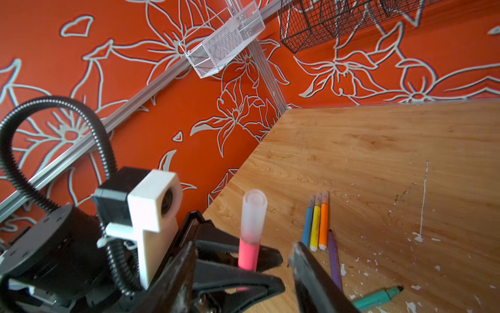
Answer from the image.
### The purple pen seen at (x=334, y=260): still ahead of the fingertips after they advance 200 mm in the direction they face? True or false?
False.

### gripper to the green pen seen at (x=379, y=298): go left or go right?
right

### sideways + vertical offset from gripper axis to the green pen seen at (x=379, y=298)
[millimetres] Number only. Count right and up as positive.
(216, -232)

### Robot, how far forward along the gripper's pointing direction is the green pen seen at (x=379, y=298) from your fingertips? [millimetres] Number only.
86

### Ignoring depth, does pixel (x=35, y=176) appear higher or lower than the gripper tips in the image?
Higher.

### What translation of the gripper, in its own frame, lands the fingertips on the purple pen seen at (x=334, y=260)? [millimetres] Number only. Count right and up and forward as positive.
(180, -246, 153)

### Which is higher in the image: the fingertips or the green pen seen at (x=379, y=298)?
The fingertips.

